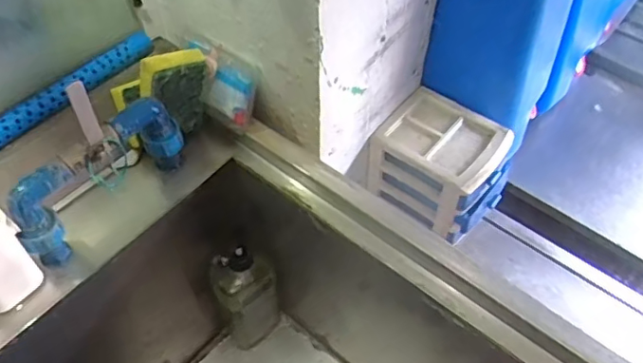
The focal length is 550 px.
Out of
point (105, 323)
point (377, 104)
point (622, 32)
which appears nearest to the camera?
point (377, 104)

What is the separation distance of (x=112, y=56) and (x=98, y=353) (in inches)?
19.61

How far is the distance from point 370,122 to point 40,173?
43.8 centimetres

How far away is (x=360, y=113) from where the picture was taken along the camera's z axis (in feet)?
2.471

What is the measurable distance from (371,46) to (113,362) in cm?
65.6

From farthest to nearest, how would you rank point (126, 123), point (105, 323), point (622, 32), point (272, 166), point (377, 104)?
1. point (622, 32)
2. point (105, 323)
3. point (377, 104)
4. point (272, 166)
5. point (126, 123)

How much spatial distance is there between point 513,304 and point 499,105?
408 millimetres

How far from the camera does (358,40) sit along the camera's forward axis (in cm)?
62.7

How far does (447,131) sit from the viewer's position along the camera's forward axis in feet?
2.669

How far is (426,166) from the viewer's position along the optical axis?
774 mm

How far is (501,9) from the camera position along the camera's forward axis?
0.762 metres

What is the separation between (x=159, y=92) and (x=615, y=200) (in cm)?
76.1

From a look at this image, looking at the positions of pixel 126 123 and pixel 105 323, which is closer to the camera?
pixel 126 123

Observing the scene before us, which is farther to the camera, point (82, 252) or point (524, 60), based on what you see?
point (524, 60)

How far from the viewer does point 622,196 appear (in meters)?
0.933

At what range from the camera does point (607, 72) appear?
123.7 centimetres

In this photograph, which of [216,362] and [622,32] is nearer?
[216,362]

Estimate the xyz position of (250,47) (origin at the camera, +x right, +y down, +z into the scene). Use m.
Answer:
(-0.082, -0.155, 0.635)

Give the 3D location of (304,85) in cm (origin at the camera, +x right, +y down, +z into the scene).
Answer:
(-1.9, -10.9, 61.9)

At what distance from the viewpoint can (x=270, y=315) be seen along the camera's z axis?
95.2 centimetres

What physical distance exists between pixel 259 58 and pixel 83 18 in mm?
208

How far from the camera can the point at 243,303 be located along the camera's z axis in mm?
803

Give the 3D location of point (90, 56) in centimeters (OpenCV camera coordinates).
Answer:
(-28.1, -15.2, 66.5)
